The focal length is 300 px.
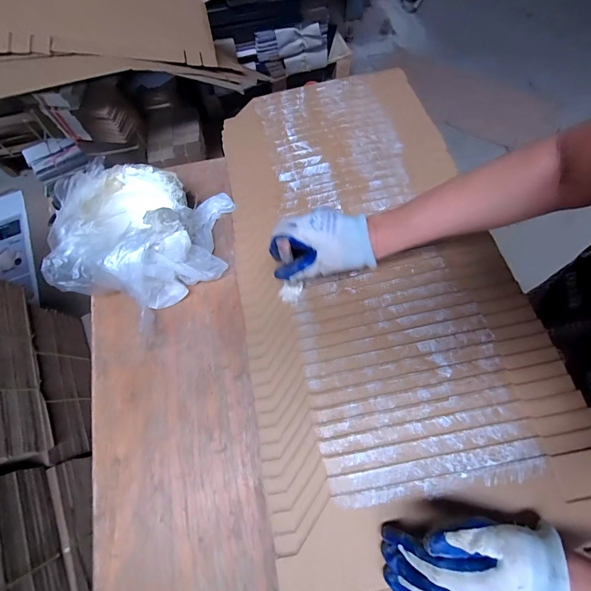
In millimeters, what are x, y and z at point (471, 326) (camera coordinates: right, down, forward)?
(249, 45, 428)

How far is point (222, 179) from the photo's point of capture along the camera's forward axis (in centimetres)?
59.5

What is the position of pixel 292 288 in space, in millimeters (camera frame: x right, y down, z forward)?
(-5, -10, 467)

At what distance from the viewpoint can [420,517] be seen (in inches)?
13.73

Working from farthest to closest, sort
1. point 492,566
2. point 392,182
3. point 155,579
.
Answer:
point 392,182
point 155,579
point 492,566

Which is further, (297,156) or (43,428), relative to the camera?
(43,428)

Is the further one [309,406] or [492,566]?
[309,406]

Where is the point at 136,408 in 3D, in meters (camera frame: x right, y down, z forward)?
(-0.251, 0.177, 0.477)

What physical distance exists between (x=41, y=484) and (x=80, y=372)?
0.37m

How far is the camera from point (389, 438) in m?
0.38

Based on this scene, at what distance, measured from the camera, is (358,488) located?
0.36m

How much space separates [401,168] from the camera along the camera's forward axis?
0.56m

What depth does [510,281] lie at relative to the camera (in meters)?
0.45

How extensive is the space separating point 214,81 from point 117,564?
1.16 metres

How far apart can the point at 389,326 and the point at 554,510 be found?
271 millimetres

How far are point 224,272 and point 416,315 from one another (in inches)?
12.79

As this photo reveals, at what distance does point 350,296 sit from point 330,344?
0.08m

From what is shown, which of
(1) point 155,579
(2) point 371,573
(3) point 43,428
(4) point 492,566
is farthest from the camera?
(3) point 43,428

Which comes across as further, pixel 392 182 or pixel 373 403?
pixel 392 182

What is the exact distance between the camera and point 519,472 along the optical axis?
14.04 inches

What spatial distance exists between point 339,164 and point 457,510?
0.55 m

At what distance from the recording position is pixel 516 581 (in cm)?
28.0

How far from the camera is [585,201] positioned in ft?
1.04
